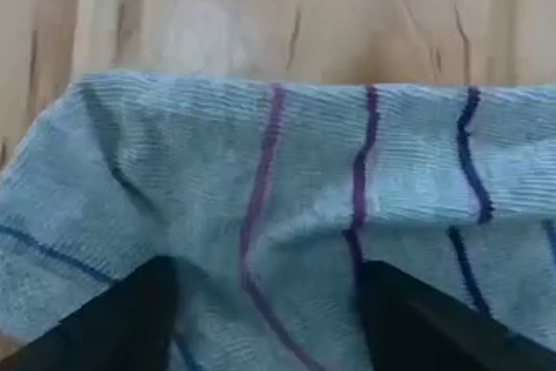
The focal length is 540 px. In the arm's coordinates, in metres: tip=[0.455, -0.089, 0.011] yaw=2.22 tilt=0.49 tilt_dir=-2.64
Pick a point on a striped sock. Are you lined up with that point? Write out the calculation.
Striped sock: at (382, 245)
Spot straight below the gripper: (268, 294)
Error right in the picture ~ 0.022 m
Error up in the picture ~ 0.009 m
Picture right, in the arm's axes = (cos(yaw), sin(yaw)) = (cos(2.22), sin(2.22)) = (-0.605, 0.797)
Picture up, in the arm's axes = (-sin(yaw), cos(yaw)) = (-0.797, -0.605)
Move = error right * picture right + error up * picture up = 0.022 * (-0.605, 0.797) + 0.009 * (-0.797, -0.605) = (-0.020, 0.012) m
Goal = tip + move = (0.455, -0.089) + (-0.020, 0.012) = (0.435, -0.077) m
Distance to move = sqrt((-0.020)**2 + 0.012**2) = 0.023 m
Lined up (within 0.02 m)? 0.023 >= 0.02, so no
